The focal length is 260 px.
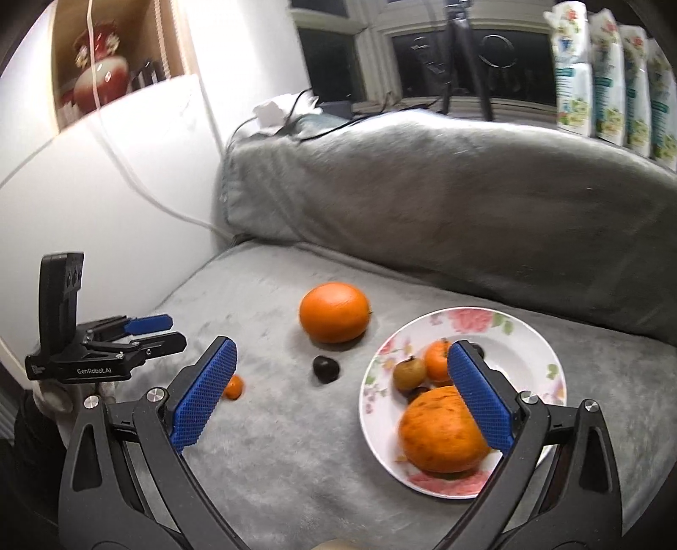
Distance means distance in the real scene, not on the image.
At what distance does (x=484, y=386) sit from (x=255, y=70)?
2.199ft

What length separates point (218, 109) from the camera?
0.423m

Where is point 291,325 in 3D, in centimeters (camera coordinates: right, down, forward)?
(-6.2, 7.3, 31.9)

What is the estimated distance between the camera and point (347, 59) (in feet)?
2.581

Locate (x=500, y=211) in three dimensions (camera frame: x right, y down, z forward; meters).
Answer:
(0.157, -0.054, 0.217)

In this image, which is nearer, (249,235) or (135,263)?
(135,263)

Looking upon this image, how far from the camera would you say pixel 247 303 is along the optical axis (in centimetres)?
37.0

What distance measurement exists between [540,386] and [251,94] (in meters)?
0.690

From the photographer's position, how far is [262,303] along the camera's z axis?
0.362 m

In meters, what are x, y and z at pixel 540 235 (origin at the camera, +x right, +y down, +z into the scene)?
(0.200, -0.032, 0.202)

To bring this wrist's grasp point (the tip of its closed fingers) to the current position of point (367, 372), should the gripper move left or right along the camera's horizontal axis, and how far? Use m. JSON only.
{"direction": "right", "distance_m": 0.023}

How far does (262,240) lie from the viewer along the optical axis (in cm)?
51.3

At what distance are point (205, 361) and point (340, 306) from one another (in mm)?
175

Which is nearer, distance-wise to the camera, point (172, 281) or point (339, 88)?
point (172, 281)

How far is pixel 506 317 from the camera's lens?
21.6 cm

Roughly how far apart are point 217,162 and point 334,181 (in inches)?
12.34

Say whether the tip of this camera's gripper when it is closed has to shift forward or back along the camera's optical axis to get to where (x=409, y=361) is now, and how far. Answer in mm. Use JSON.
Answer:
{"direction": "forward", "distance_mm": 75}

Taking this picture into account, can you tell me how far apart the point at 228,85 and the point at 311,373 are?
0.562 meters

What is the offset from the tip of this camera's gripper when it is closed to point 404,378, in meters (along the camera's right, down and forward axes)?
(0.052, 0.055, 0.067)

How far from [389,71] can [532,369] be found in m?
1.088

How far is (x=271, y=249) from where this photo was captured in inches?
19.08

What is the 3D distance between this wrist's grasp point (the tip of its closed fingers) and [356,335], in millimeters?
141

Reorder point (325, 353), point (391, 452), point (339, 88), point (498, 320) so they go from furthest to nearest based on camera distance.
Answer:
1. point (339, 88)
2. point (325, 353)
3. point (498, 320)
4. point (391, 452)

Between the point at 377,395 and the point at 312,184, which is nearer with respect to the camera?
the point at 377,395

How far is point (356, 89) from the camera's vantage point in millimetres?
877

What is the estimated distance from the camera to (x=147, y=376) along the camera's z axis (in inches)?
10.66

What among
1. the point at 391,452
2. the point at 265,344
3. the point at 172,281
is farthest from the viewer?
the point at 172,281
